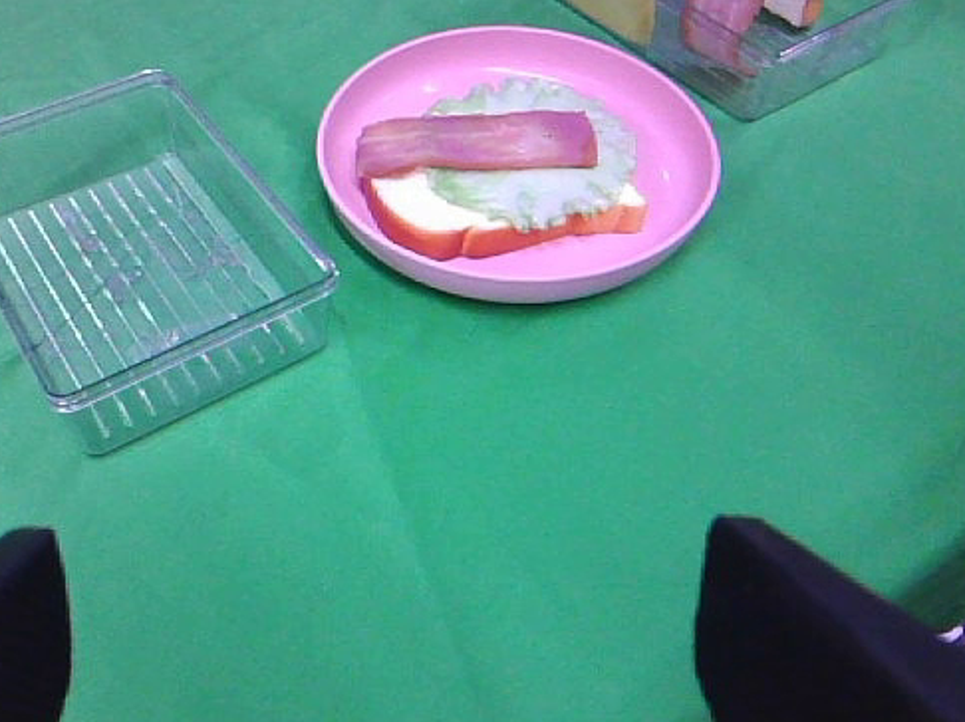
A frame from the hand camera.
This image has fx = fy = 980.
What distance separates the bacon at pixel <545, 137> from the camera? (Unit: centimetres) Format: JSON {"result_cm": 52}
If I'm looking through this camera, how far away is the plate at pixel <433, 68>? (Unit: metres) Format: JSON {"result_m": 0.58}
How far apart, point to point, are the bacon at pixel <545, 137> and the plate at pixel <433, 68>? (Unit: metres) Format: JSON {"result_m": 0.10}
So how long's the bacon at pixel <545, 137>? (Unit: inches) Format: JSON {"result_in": 5}
